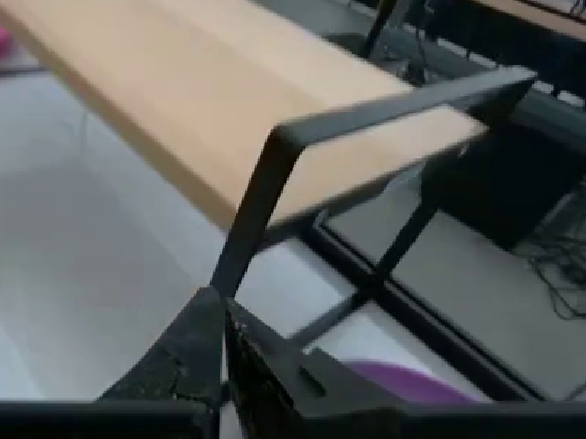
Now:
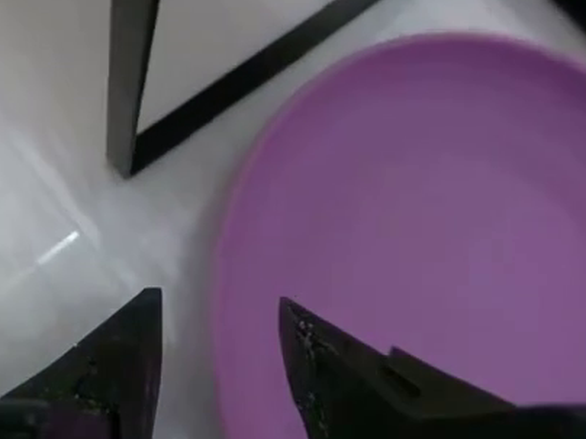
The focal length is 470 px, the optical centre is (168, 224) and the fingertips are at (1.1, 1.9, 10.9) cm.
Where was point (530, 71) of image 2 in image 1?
[425, 390]
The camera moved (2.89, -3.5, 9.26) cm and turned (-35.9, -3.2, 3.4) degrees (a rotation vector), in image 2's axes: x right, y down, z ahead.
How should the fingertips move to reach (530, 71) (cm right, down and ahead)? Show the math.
Same point in image 1: (425, 390)
Lens distortion: small
Without the rotation = (425, 390) rotated by (35.9, 3.2, -3.4) degrees = (459, 69)
Shift in x = 459 - 530 = -71 px
Pixels from centre = 459 - 168 = 291 px
Depth = (focal length * move right - pixels from centre * move ahead) / shift = (470 * 2.89 - 291 * 9.26) / (-71) = (1358.3 - 2694.66) / (-71) = -1336.36 / (-71) = 18.8 cm
Right of the camera: about 14.7 cm
Down from the camera: about -6.2 cm
From the fingertips = (right, down, depth) - fingertips = (14.7, -6.2, 18.8) - (1.1, 1.9, 10.9) = (13.6, -8.1, 7.9) cm
Is that point where the fingertips would close? no
